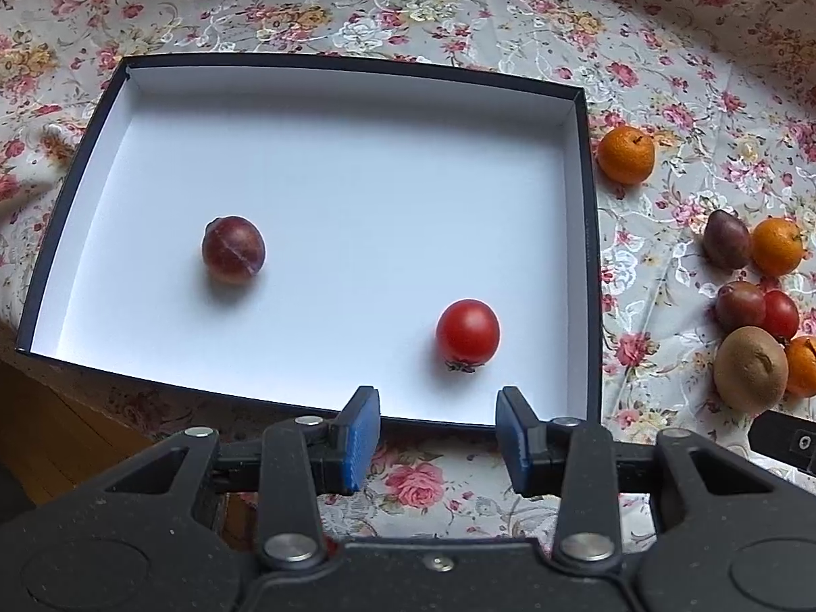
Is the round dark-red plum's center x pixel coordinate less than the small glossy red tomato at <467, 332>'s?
Yes.
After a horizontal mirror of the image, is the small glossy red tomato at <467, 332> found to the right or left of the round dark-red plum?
Left.
